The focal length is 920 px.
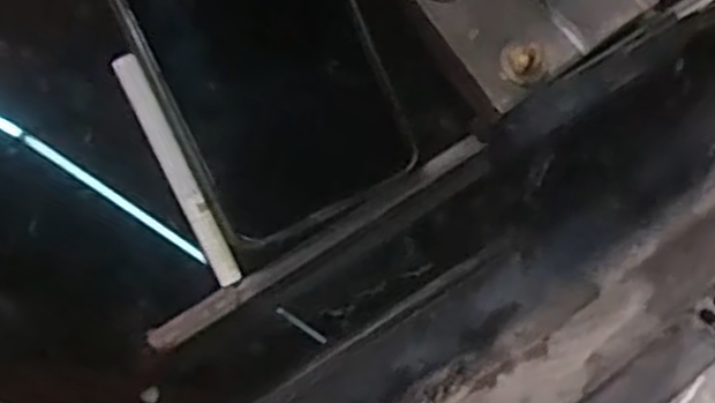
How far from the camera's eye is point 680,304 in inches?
13.61

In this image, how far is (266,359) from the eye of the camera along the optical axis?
321 mm

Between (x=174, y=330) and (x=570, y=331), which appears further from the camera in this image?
(x=570, y=331)

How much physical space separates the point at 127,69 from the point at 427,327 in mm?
142

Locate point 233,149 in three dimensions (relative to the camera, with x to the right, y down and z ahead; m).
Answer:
(-0.042, -0.018, 0.318)

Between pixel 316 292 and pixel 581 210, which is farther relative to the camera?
pixel 581 210

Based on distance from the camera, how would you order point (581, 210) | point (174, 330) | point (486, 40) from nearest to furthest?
point (174, 330) < point (486, 40) < point (581, 210)

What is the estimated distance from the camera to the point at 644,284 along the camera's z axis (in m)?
0.361

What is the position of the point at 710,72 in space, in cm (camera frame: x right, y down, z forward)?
(15.8, -5.8, 40.1)

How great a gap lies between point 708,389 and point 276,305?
163 millimetres

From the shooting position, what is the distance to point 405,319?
0.344 m

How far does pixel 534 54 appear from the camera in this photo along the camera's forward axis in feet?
1.092

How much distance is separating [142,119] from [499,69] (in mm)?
127

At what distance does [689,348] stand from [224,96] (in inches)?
7.63

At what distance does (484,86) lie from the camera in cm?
32.8

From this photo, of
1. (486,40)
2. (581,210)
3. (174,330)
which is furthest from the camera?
(581,210)

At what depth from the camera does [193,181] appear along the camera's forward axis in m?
0.315

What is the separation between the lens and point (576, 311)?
1.185ft

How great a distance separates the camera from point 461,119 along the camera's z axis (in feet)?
1.144

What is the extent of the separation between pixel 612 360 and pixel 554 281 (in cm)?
4.3

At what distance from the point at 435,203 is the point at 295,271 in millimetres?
61

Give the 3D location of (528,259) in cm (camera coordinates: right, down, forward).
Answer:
(6.8, 2.3, 36.2)
